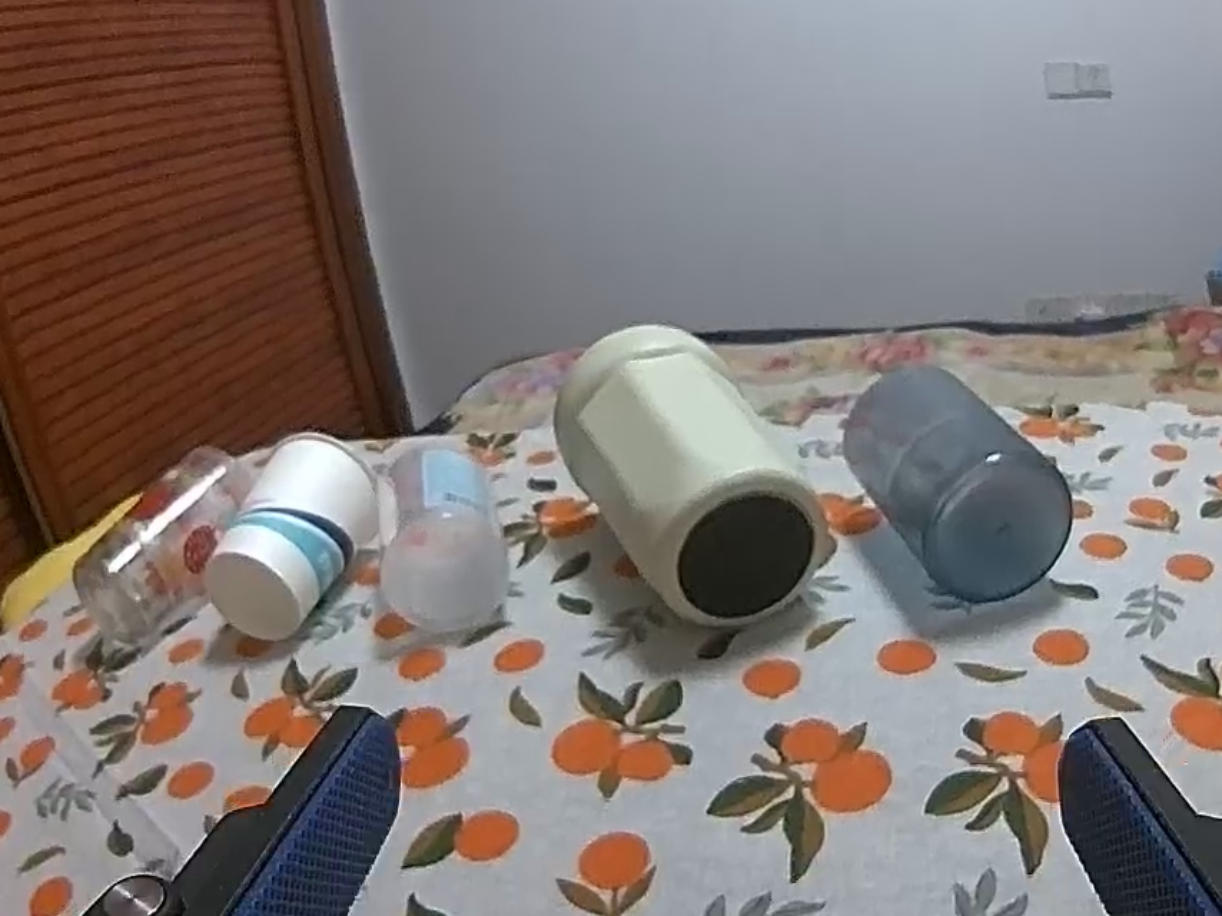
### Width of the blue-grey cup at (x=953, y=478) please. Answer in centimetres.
~6.2 centimetres

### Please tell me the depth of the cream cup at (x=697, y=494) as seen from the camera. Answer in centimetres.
~29.9 centimetres

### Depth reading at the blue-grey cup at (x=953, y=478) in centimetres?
~30.7 centimetres

